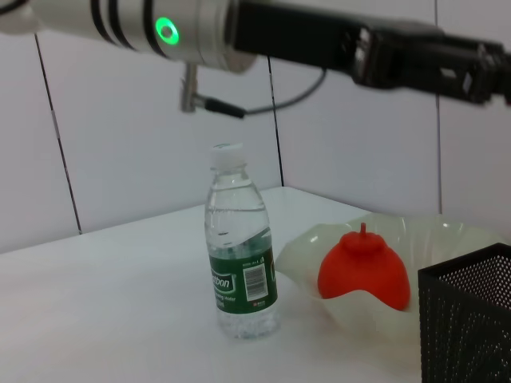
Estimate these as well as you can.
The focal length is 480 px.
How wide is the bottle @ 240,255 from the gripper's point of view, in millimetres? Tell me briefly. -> The real-world width of the bottle @ 240,255 is close to 58 millimetres.
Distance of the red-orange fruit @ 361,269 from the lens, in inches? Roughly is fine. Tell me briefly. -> From where the picture was taken, the red-orange fruit @ 361,269 is about 18 inches away.
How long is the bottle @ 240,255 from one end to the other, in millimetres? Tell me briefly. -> Based on the photo, the length of the bottle @ 240,255 is estimated at 176 millimetres.
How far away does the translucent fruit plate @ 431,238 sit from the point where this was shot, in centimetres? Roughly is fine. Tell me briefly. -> Measured from the camera, the translucent fruit plate @ 431,238 is 53 centimetres away.
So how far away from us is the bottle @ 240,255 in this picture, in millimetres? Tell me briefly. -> The estimated depth of the bottle @ 240,255 from the camera is 420 millimetres.
